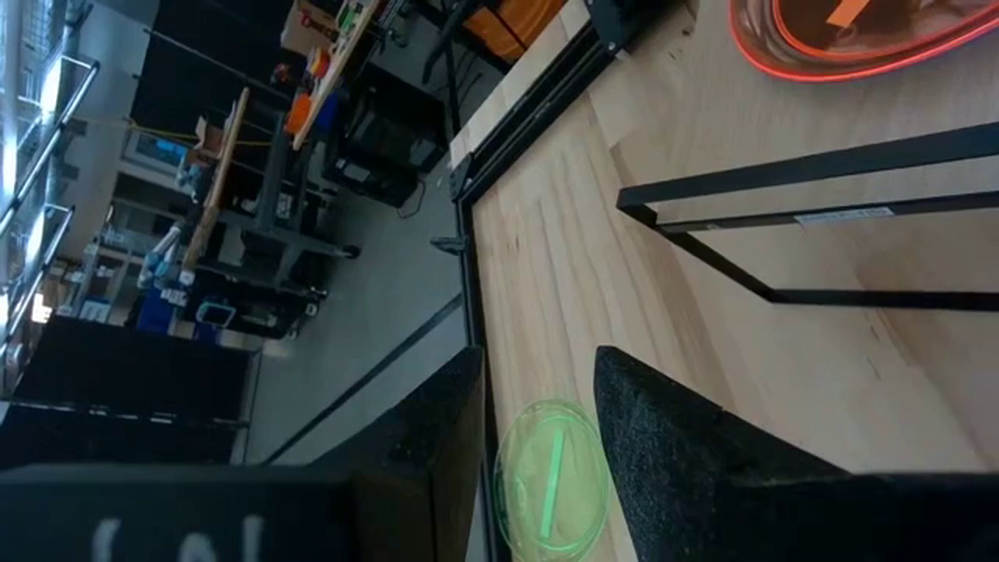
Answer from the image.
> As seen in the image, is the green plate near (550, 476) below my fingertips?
Yes.
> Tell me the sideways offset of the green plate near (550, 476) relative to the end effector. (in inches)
1.4 in to the right.
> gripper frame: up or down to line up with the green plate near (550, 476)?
Move the gripper down.
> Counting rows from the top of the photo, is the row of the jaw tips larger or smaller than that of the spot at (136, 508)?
The row number is smaller for the jaw tips.
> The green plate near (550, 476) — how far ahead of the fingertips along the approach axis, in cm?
Close to 30.4 cm.
